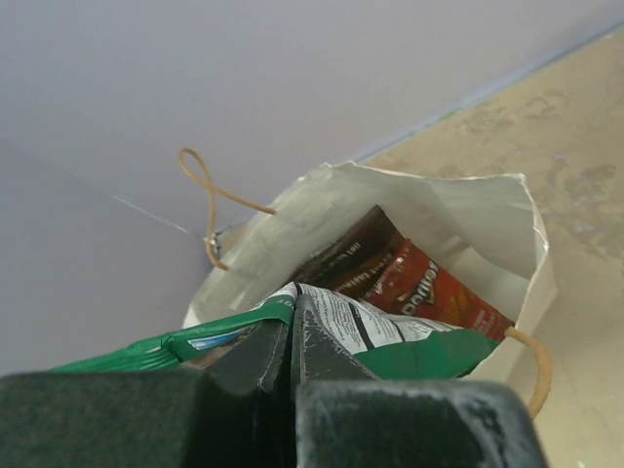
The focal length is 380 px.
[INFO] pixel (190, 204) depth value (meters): 0.659
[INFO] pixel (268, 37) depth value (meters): 0.437
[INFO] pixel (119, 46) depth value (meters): 0.403
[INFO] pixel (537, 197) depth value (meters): 0.499
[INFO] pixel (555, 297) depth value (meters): 0.452
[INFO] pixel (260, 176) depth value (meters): 0.641
